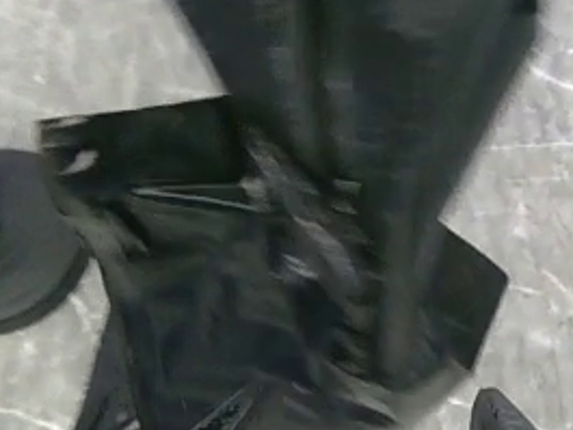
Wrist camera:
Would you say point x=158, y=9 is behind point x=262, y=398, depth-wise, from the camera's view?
yes
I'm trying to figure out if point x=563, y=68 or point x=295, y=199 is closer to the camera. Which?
point x=295, y=199
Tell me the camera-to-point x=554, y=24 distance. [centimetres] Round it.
55 centimeters
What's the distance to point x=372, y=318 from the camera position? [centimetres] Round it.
15 centimeters
